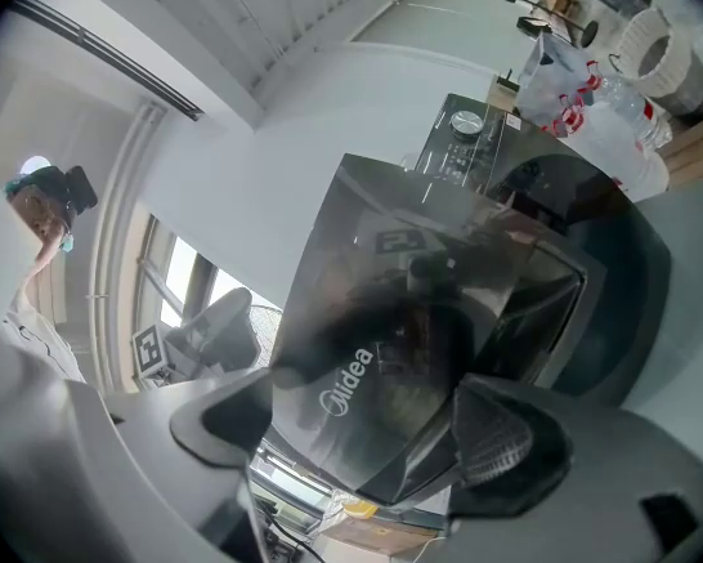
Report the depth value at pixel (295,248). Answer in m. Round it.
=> Close to 1.24 meters.
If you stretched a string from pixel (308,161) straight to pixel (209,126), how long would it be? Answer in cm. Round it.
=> ~156 centimeters
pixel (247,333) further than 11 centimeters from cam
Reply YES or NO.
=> YES
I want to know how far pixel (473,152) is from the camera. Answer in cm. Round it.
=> I'd estimate 29 centimeters.
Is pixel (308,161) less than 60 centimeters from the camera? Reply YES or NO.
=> NO
